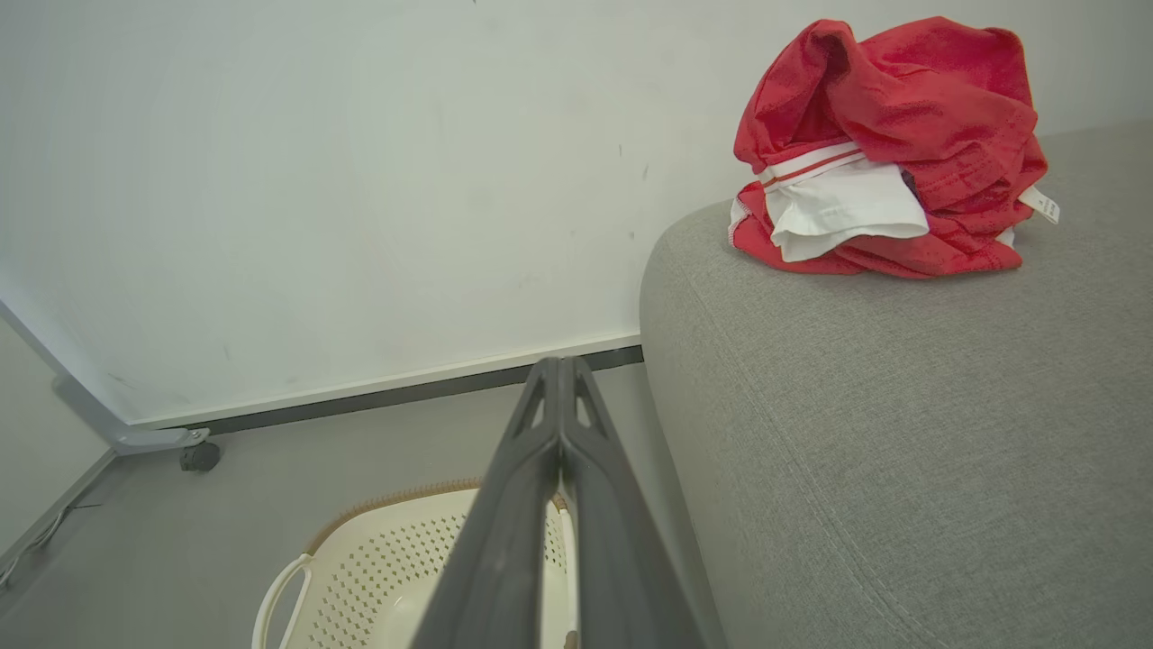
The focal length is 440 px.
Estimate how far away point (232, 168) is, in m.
0.613
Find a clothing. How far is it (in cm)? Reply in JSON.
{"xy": [887, 143], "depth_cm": 27.4}
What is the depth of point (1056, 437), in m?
0.192
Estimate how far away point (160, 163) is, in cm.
60.3
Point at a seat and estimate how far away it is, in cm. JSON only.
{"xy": [901, 414], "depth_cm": 23.1}
